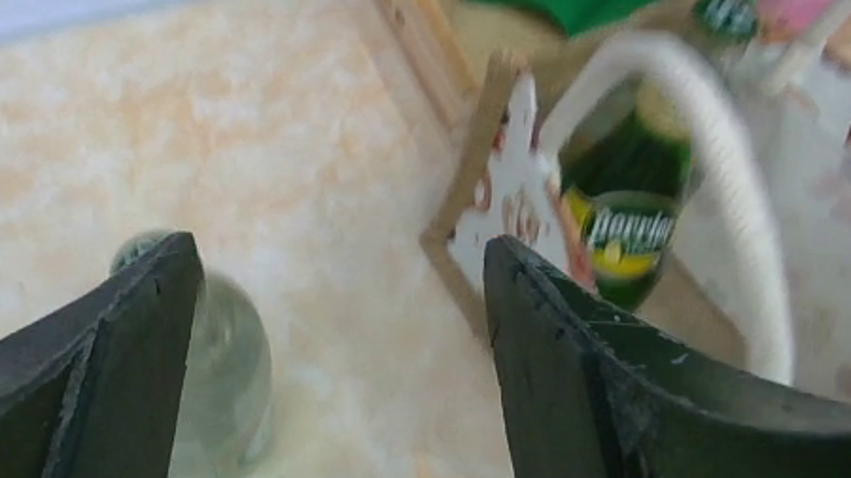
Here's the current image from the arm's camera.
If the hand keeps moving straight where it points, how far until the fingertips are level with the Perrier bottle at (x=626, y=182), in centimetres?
9.3
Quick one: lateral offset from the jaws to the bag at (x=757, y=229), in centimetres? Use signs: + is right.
+9.0
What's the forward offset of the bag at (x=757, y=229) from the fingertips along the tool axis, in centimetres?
1.0
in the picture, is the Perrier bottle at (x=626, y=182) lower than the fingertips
no
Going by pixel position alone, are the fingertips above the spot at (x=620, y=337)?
yes
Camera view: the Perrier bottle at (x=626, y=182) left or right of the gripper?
right
